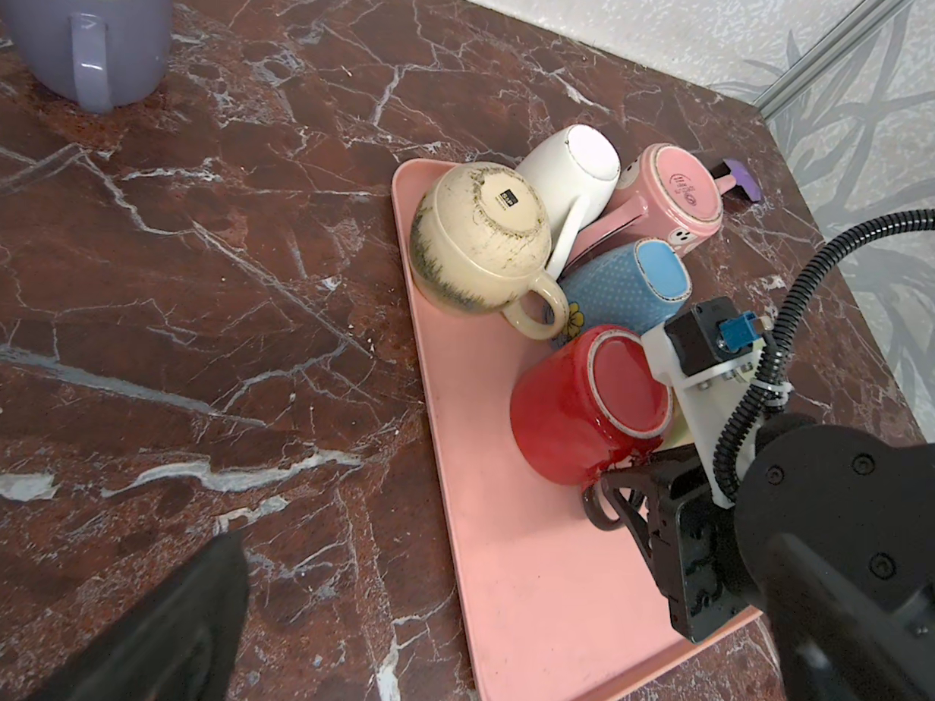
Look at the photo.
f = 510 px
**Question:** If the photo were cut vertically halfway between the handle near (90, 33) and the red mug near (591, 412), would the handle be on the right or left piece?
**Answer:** left

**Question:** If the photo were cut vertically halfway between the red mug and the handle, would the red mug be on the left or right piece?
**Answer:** right

